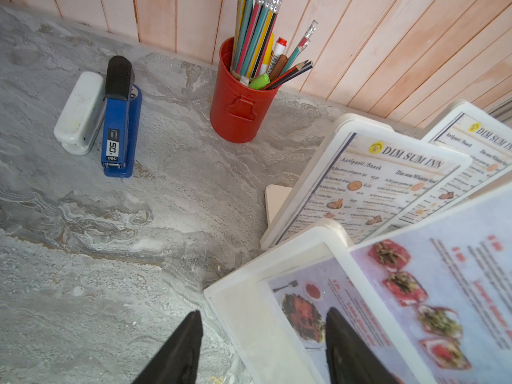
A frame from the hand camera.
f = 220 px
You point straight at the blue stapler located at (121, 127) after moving seven inches left and one inch up.
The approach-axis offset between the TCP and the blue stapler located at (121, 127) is nine inches.
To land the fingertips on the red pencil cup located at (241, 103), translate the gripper one inch left, two inches up and ten inches forward.
